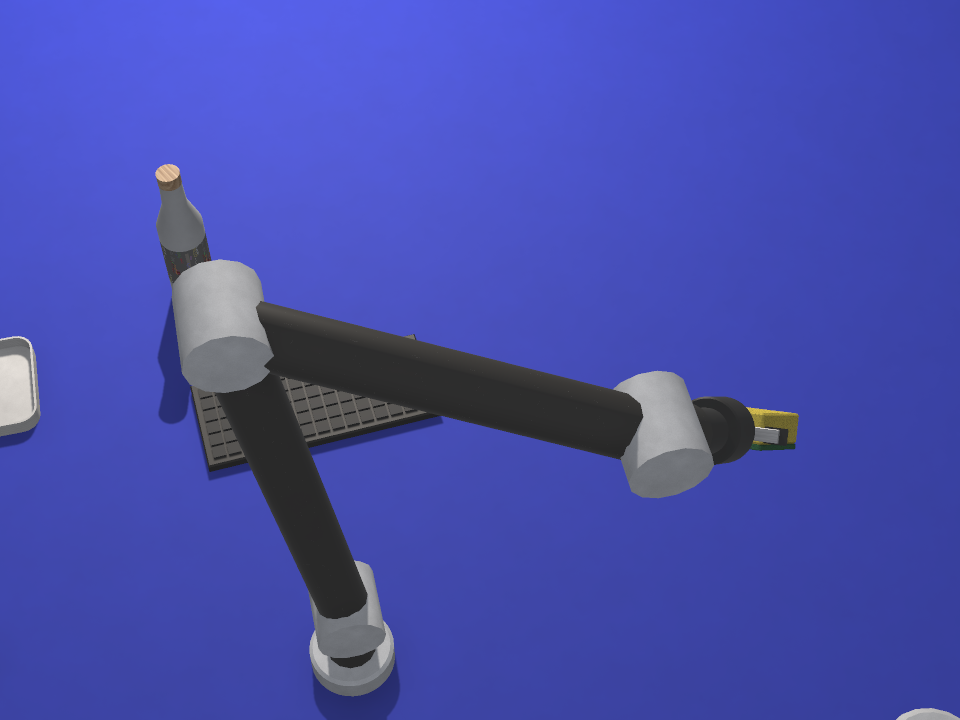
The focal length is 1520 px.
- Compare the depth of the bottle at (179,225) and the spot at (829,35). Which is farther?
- the spot at (829,35)
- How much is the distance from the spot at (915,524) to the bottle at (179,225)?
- approx. 3.3 ft
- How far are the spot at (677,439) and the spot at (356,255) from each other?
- approx. 3.2 ft
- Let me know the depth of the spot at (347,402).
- approx. 6.4 ft
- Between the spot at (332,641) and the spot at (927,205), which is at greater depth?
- the spot at (927,205)
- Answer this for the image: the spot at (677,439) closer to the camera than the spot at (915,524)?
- yes
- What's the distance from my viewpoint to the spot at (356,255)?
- approx. 6.9 ft
